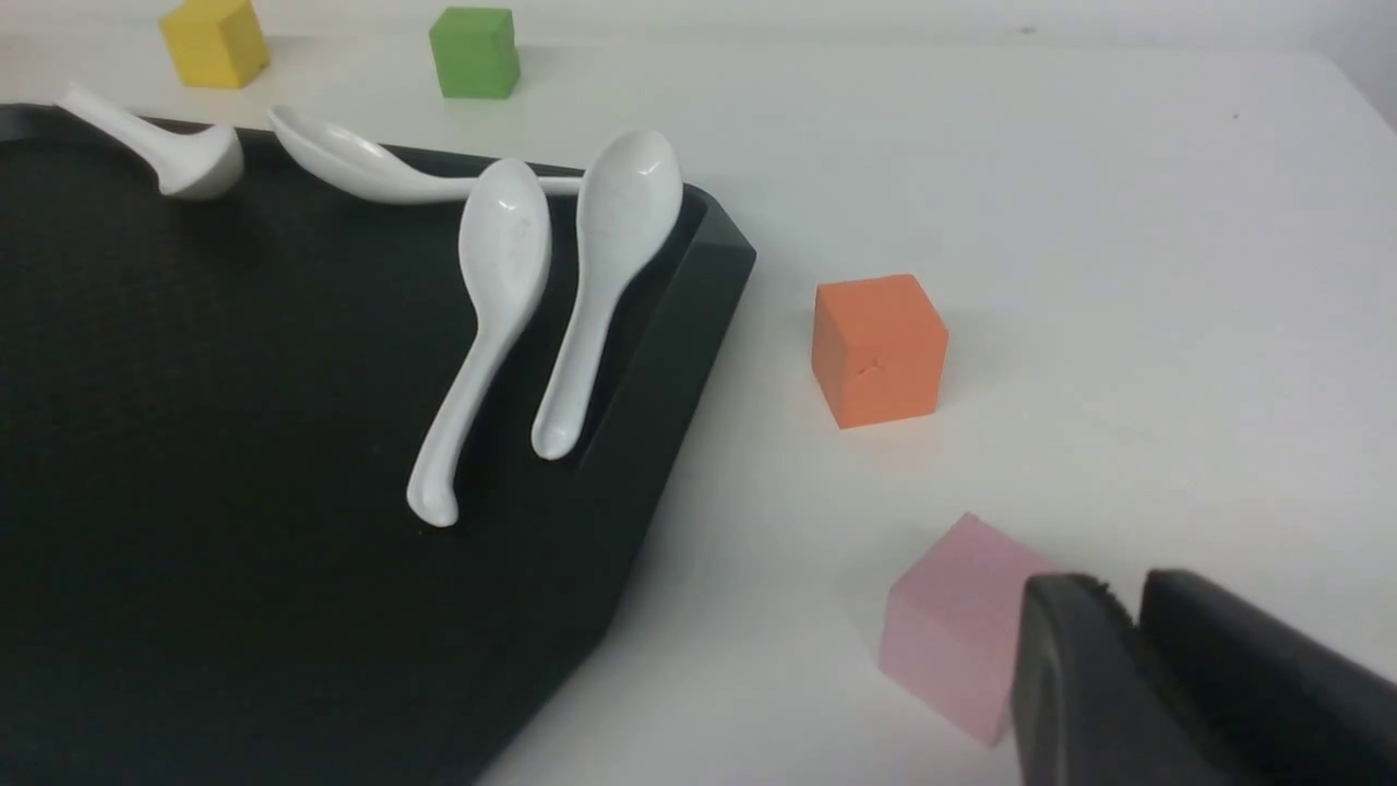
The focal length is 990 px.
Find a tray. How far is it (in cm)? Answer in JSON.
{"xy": [264, 636], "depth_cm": 27.4}
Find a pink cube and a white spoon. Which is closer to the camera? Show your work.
Pink cube: at (957, 596), depth ≈ 23.7 cm
White spoon: at (327, 149), depth ≈ 42.3 cm
Comparison: 23.7 < 42.3
Closer: pink cube
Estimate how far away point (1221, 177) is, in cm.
44.0
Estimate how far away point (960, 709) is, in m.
0.244
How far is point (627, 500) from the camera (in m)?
0.280
